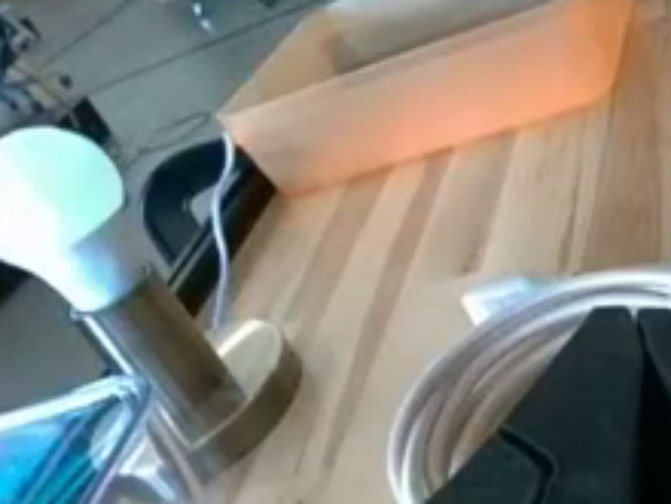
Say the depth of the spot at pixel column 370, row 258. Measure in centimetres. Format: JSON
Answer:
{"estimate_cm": 54.3}
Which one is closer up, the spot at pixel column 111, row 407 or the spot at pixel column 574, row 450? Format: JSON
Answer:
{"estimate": "spot at pixel column 574, row 450"}
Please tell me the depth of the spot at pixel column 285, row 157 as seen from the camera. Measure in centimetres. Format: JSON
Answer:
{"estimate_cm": 65.6}
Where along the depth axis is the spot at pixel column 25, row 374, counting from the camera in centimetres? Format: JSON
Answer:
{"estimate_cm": 306.5}
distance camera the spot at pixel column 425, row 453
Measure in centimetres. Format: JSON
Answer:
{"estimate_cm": 35.8}
